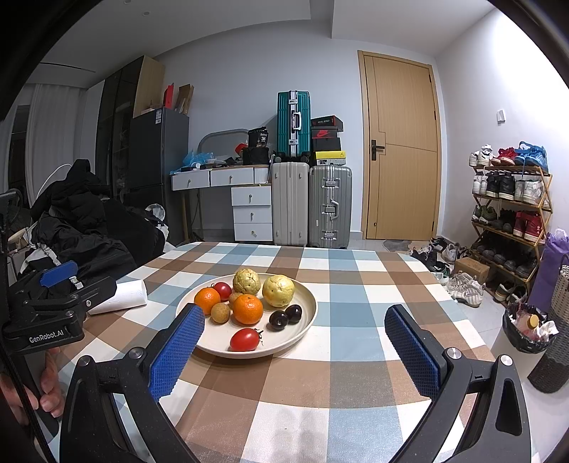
Find the checked tabletop. Give the pixel, then the depth in inches. -> (x=320, y=385), 7.7 inches
